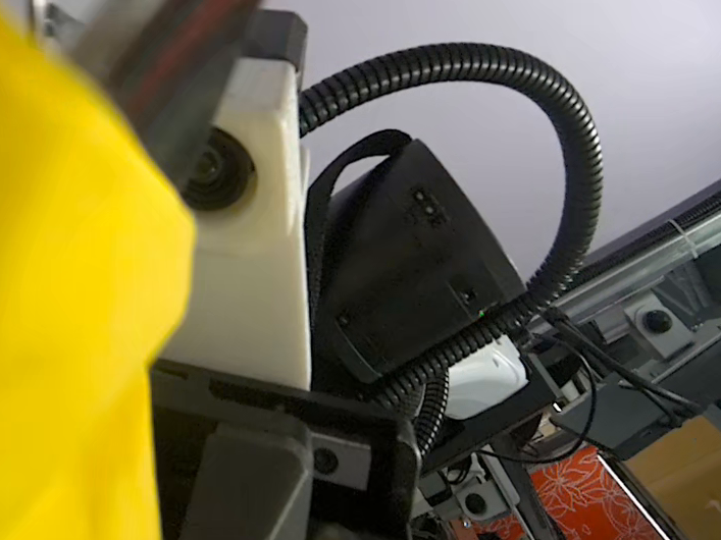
Operator: How far apart are the surface at 630,60 and the surface at 245,510 in real space, point to point? No need to be exact. Don't use digits.
Robot: seventy-four centimetres
Operator: Under 110 centimetres from the camera, the surface at 632,170? Write 1 for yes and 0 for no.
Robot: 1
Operator: What's the distance from my viewpoint to the surface at 655,312? No need to be exact. Don't use digits.
Robot: eighty-eight centimetres
Operator: Would the surface at 706,228 be more than 67 centimetres from the camera in this shot? Write 1 for yes and 0 for no.
Robot: 1
